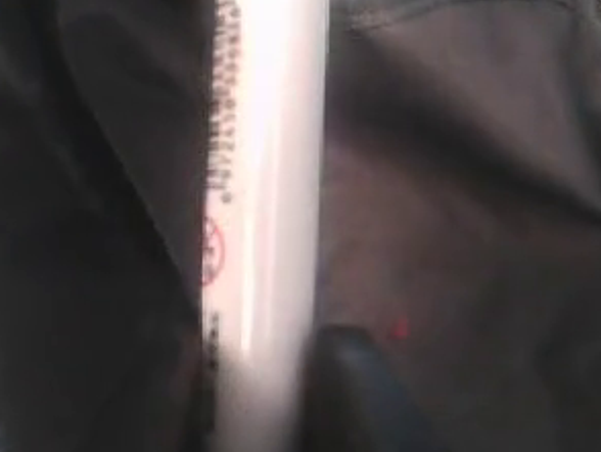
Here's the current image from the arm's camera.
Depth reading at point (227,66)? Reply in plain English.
The distance between the lens and point (227,66) is 0.106 m.
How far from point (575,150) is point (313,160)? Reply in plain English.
As the crow flies, point (313,160) to point (575,150) is 0.145 m.
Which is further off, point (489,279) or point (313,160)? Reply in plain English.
Of point (489,279) and point (313,160), the camera is farther from point (489,279).
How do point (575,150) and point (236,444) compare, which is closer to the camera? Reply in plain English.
For point (575,150) versus point (236,444), closer to the camera is point (236,444).
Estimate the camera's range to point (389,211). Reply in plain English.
From the lens, point (389,211) is about 0.260 m away.
